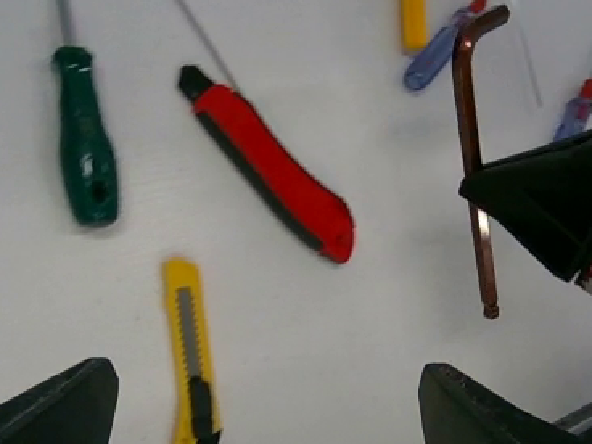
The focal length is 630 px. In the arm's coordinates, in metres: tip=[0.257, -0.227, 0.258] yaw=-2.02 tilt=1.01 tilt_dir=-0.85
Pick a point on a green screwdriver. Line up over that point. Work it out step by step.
Green screwdriver: pixel (84, 156)
Spot straight below the gripper: (61, 335)
Gap right in the image ≈ 0.005 m
Gap up in the image ≈ 0.096 m
Image right, in the arm's axes = (cos(yaw), sin(yaw)) = (cos(-2.02), sin(-2.02)) = (-0.434, -0.901)
Image up, in the arm's axes = (-sin(yaw), cos(yaw)) = (0.901, -0.434)
Move = gap right × image right + gap up × image up = 0.005 × (-0.434, -0.901) + 0.096 × (0.901, -0.434) = (0.084, -0.046) m
Target = tip + move = (0.257, -0.227) + (0.084, -0.046) = (0.341, -0.273) m
Length of the move = √(0.084² + (-0.046)²) = 0.096 m
Lined up already (within 0.02 m)? 0.096 ≥ 0.02, so no
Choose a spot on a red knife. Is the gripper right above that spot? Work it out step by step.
Red knife: pixel (274, 184)
Spot straight below the gripper: (61, 335)
Gap right in the image ≈ 0.123 m
Gap up in the image ≈ 0.095 m
Image right, in the arm's axes = (cos(yaw), sin(yaw)) = (cos(-2.02), sin(-2.02)) = (-0.434, -0.901)
Image up, in the arm's axes = (-sin(yaw), cos(yaw)) = (0.901, -0.434)
Move = gap right × image right + gap up × image up = 0.123 × (-0.434, -0.901) + 0.095 × (0.901, -0.434) = (0.032, -0.152) m
Target = tip + move = (0.257, -0.227) + (0.032, -0.152) = (0.289, -0.379) m
Length of the move = √(0.032² + (-0.152)²) = 0.155 m
Lined up (within 0.02 m)? 0.155 ≥ 0.02, so no
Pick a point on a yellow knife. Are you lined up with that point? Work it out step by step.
Yellow knife: pixel (190, 361)
Spot straight below the gripper: (61, 335)
Gap right in the image ≈ 0.074 m
Gap up in the image ≈ -0.016 m
Image right, in the arm's axes = (cos(yaw), sin(yaw)) = (cos(-2.02), sin(-2.02)) = (-0.434, -0.901)
Image up, in the arm's axes = (-sin(yaw), cos(yaw)) = (0.901, -0.434)
Move = gap right × image right + gap up × image up = 0.074 × (-0.434, -0.901) + (-0.016) × (0.901, -0.434) = (-0.047, -0.060) m
Target = tip + move = (0.257, -0.227) + (-0.047, -0.060) = (0.210, -0.287) m
Length of the move = √((-0.047)² + (-0.060)²) = 0.076 m
Lined up (within 0.02 m)? 0.076 ≥ 0.02, so no
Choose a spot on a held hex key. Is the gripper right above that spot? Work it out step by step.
Held hex key: pixel (470, 126)
Spot straight below the gripper: (61, 335)
Gap right in the image ≈ 0.182 m
Gap up in the image ≈ 0.113 m
Image right, in the arm's axes = (cos(yaw), sin(yaw)) = (cos(-2.02), sin(-2.02)) = (-0.434, -0.901)
Image up, in the arm's axes = (-sin(yaw), cos(yaw)) = (0.901, -0.434)
Move = gap right × image right + gap up × image up = 0.182 × (-0.434, -0.901) + 0.113 × (0.901, -0.434) = (0.023, -0.213) m
Target = tip + move = (0.257, -0.227) + (0.023, -0.213) = (0.280, -0.440) m
Length of the move = √(0.023² + (-0.213)²) = 0.214 m
Lined up (within 0.02 m)? 0.214 ≥ 0.02, so no
